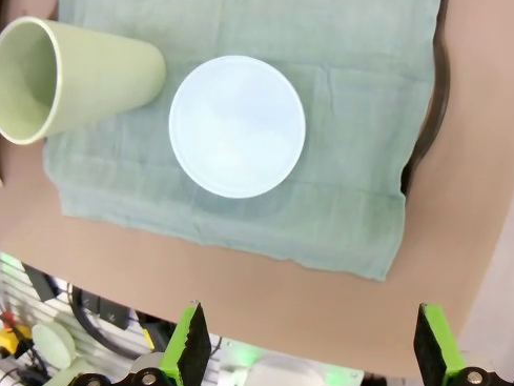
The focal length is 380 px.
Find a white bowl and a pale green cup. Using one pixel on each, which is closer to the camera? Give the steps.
White bowl: at (237, 124), depth ~ 33.8 cm
Pale green cup: at (78, 82), depth ~ 21.7 cm
Depths: 21.7 < 33.8
Answer: pale green cup
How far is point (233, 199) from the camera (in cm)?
38.4
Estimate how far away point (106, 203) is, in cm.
43.6
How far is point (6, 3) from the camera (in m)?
0.386
